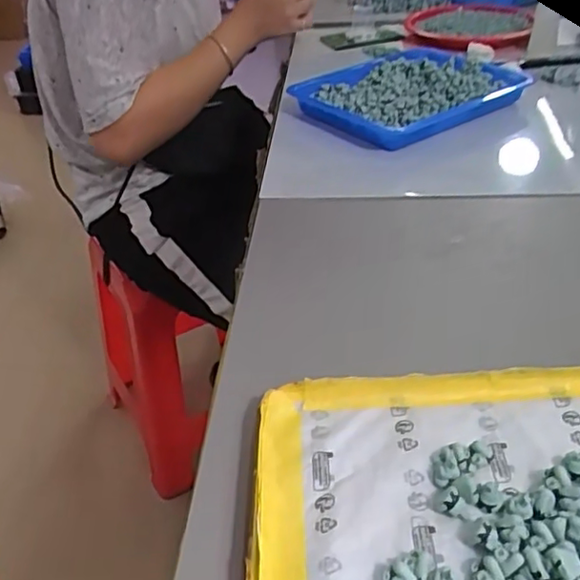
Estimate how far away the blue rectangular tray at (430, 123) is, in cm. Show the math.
Edge pixels: (286, 91), (532, 78)
True size ≈ 26.2 cm
Size in pixels = sqrt((532 - 286)^2 + (91 - 78)^2) = 246 px
Focal length ≈ 620 px
Distance from the camera = focal length * true size / size in pixels = 620 * 26.2 / 246 = 66.0 cm
